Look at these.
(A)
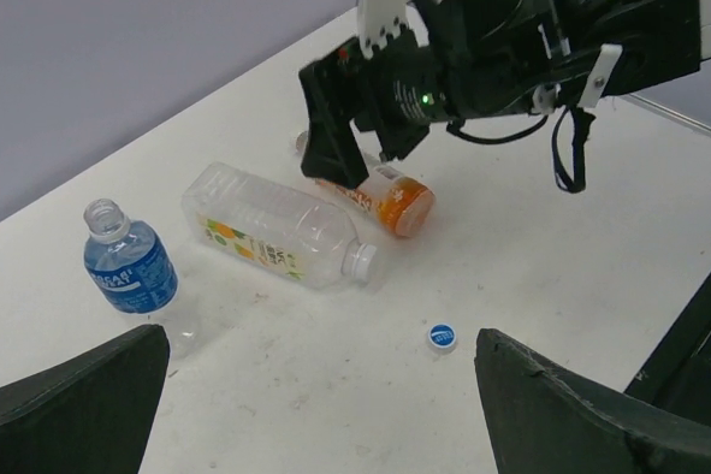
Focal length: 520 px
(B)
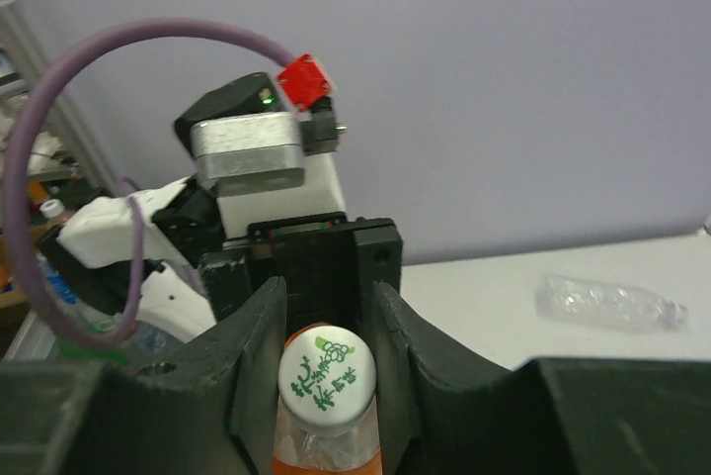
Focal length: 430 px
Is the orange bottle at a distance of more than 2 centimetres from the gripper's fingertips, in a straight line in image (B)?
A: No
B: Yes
B
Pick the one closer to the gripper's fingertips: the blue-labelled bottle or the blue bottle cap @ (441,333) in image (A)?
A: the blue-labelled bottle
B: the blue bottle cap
A
